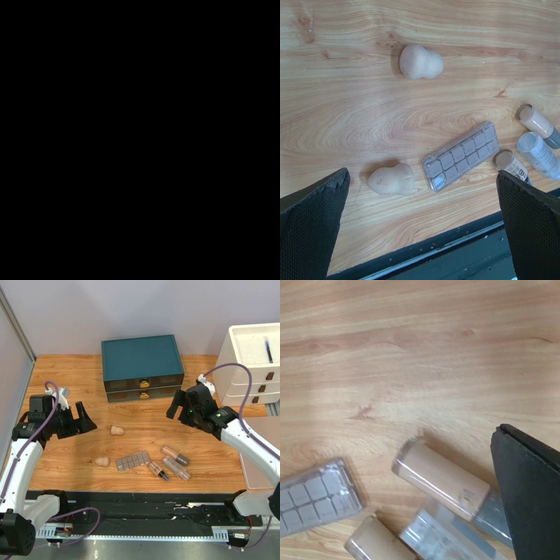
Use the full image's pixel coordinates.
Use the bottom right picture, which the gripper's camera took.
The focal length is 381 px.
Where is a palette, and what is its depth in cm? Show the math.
Position in the image: (305, 499)
Edge pixels: (292, 477), (312, 527)
Size in pixels = sqrt((312 - 292)^2 + (527 - 477)^2) = 54 px
True size ≈ 5.1 cm
Depth = focal length * true size / size in pixels = 381 * 5.1 / 54 = 36.0 cm
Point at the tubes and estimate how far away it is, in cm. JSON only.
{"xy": [444, 480], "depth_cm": 27.9}
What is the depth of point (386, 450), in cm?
32.6
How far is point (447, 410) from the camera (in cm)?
29.9
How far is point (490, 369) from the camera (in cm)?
28.0
